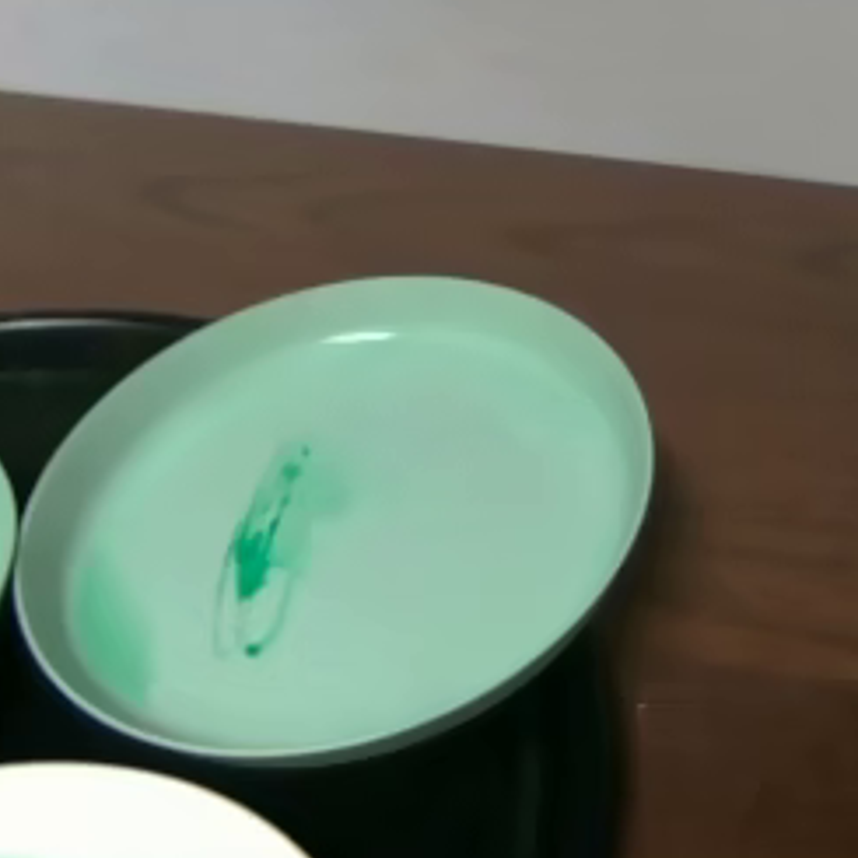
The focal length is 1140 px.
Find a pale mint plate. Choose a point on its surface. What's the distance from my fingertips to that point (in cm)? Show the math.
Where the fingertips would meet: pixel (523, 714), depth ≈ 9.5 cm
Pale mint plate: pixel (337, 506), depth ≈ 35.2 cm
Ahead = object depth - fingertip depth = 35.2 - 9.5 = 25.7 cm
Right of the fingertips ≈ -5.8 cm
Down from the fingertips ≈ 3.0 cm
Total distance = √(ahead² + right² + down²) = √(25.7² + (-5.8)² + 3.0²) = 26.5 cm
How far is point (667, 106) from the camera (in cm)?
59.1
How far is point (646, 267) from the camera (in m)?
0.517
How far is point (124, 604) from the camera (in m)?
0.322
